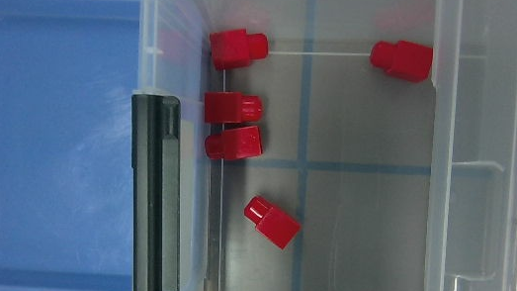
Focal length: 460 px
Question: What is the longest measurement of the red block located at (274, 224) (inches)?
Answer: Approx. 2.2 inches

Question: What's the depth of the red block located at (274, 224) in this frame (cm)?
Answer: Approx. 46.4 centimetres

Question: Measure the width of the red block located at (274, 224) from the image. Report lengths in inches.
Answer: Approx. 1.2 inches

